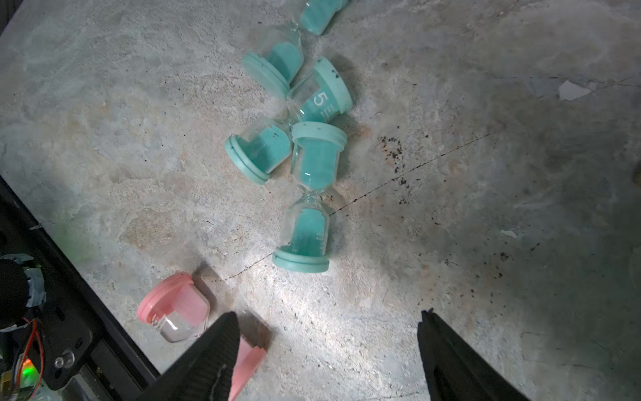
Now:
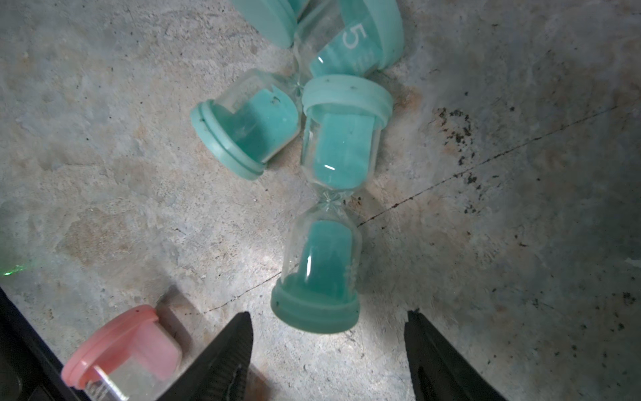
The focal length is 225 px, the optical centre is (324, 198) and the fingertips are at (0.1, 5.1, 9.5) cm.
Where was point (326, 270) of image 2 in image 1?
[307, 238]
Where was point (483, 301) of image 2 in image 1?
[413, 262]
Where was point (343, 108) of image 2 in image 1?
[315, 140]
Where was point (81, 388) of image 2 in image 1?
[147, 323]
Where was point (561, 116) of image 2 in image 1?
[457, 140]
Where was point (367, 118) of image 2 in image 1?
[331, 145]
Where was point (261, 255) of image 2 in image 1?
[266, 237]
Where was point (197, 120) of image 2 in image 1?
[229, 147]
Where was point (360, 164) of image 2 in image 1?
[328, 173]
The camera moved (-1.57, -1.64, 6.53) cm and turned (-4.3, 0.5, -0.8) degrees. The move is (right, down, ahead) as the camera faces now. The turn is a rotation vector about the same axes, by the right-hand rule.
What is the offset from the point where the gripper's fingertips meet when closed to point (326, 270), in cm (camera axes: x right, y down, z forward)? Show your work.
In image 1: (307, 238)
Lens distortion: small
Corrected for the turn = (307, 238) rotated by (4.3, -0.5, 0.8) degrees = (305, 221)
Disparity in y = 221 - 270 = -49 px
Pixels from centre = 221 - 198 = 23 px
Depth = (focal length * move down - pixels from centre * move ahead) / disparity = (225 * (-1.64) - 23 * 6.53) / (-49) = (-369 - 150.19) / (-49) = -519.19 / (-49) = 10.6 cm
Right of the camera ≈ 0.1 cm
Down from the camera ≈ 3.2 cm
From the fingertips = (right, down, depth) - fingertips = (0.1, 3.2, 10.6) - (0.1, 5.1, 9.5) = (0.0, -1.9, 1.1) cm
If I closed now, would that point be between the fingertips? no
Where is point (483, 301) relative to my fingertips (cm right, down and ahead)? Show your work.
In image 1: (413, 262)
Lens distortion: small
Corrected for the turn = (413, 262) rotated by (4.3, -0.5, 0.8) degrees = (408, 245)
Disparity in x = 408 - 483 = -75 px
Pixels from centre = 408 - 324 = 84 px
Depth = (focal length * move right - pixels from centre * move ahead) / disparity = (225 * (-1.57) - 84 * 6.53) / (-75) = (-353.25 - 548.52) / (-75) = -901.77 / (-75) = 12.0 cm
Right of the camera ≈ 8.5 cm
Down from the camera ≈ 5.2 cm
From the fingertips = (right, down, depth) - fingertips = (8.5, 5.2, 12.0) - (0.1, 5.1, 9.5) = (8.4, 0.1, 2.5) cm
If I closed now, would that point be between the fingertips? no
